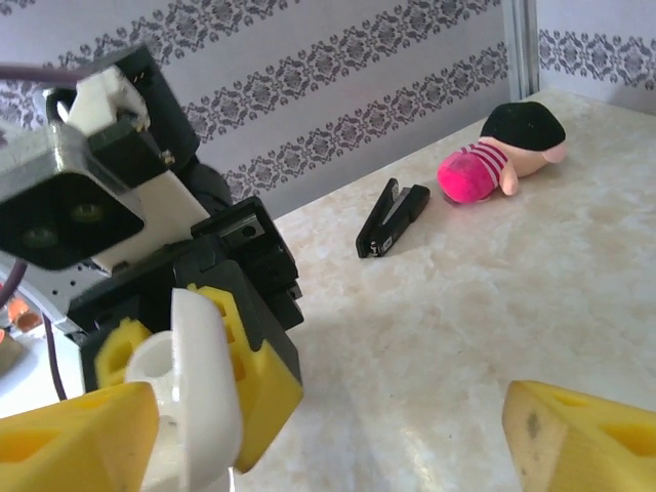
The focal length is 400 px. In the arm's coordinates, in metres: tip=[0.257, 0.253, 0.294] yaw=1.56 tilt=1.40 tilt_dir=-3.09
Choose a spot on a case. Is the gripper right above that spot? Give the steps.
Case: at (195, 384)
Spot straight below the gripper: below the image
Offset right in the image ≈ -0.032 m
Offset up in the image ≈ 0.006 m
Image right, in the arm's axes = (cos(yaw), sin(yaw)) = (cos(1.56), sin(1.56)) = (0.011, 1.000)
Image up, in the arm's axes = (-sin(yaw), cos(yaw)) = (-1.000, 0.011)
Move = offset right × image right + offset up × image up = -0.032 × (0.011, 1.000) + 0.006 × (-1.000, 0.011) = (-0.006, -0.032) m
Goal = tip + move = (0.257, 0.253) + (-0.006, -0.032) = (0.251, 0.221) m
Distance to move = √((-0.006)² + (-0.032)²) = 0.033 m
Lined up (within 0.02 m)? 0.033 ≥ 0.02, so no
